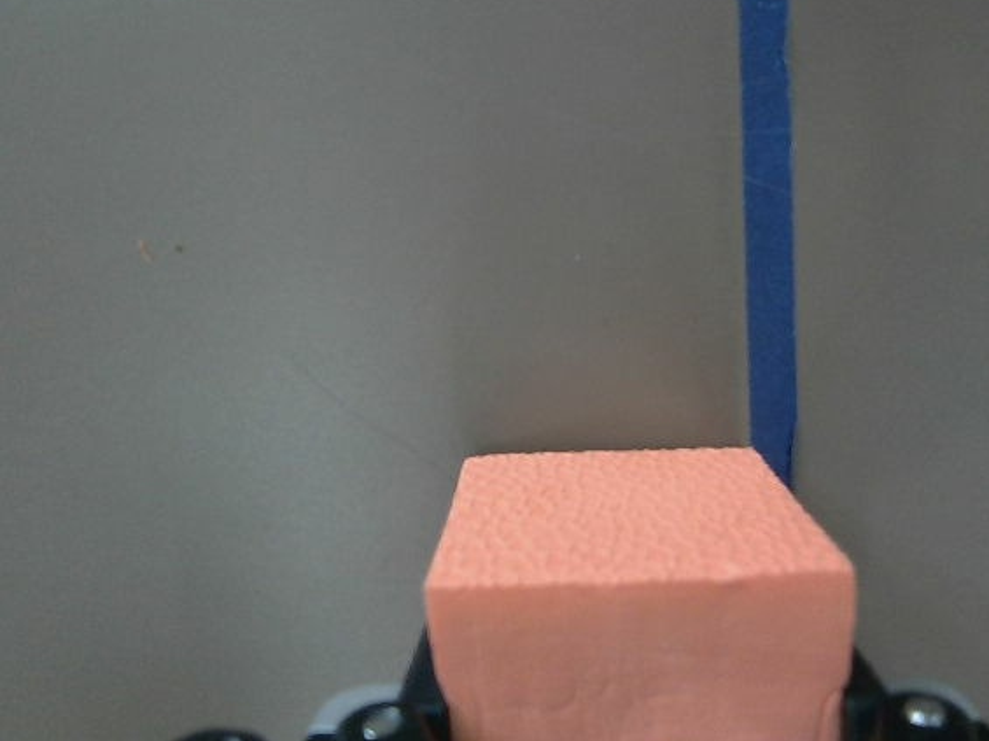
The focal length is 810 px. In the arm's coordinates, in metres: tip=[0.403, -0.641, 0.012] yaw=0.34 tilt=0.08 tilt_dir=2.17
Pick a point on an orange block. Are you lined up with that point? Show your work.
Orange block: at (632, 591)
Going straight down, the gripper lands at: (623, 631)
Offset right in the image ≈ 0.000 m
Offset up in the image ≈ 0.024 m
Image right, in the arm's axes = (cos(yaw), sin(yaw)) = (cos(0.34), sin(0.34)) = (0.943, 0.333)
Image up, in the arm's axes = (-sin(yaw), cos(yaw)) = (-0.333, 0.943)
Move = offset right × image right + offset up × image up = 0.000 × (0.943, 0.333) + 0.024 × (-0.333, 0.943) = (-0.008, 0.023) m
Goal = tip + move = (0.403, -0.641) + (-0.008, 0.023) = (0.395, -0.618) m
Length of the move = √((-0.008)² + 0.023²) = 0.024 m
Lined up (within 0.02 m)? 0.024 ≥ 0.02, so no
